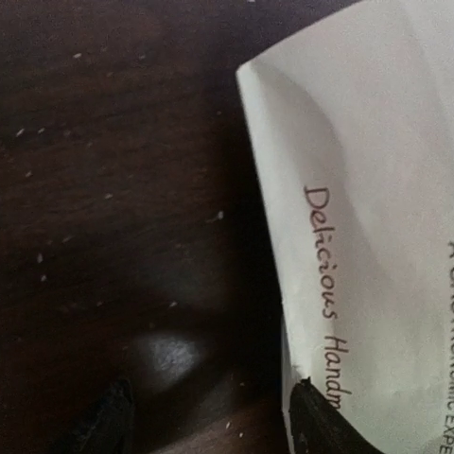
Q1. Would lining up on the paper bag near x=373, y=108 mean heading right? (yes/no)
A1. yes

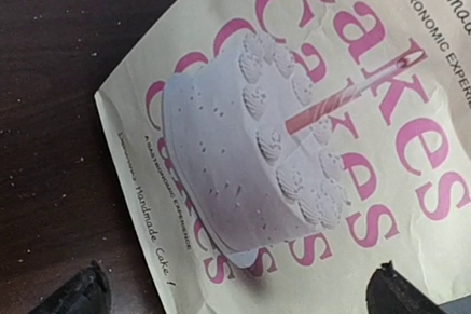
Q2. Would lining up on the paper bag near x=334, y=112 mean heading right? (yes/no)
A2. yes

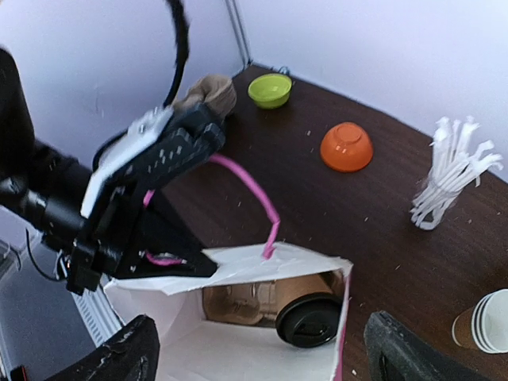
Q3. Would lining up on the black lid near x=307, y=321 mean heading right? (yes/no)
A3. yes

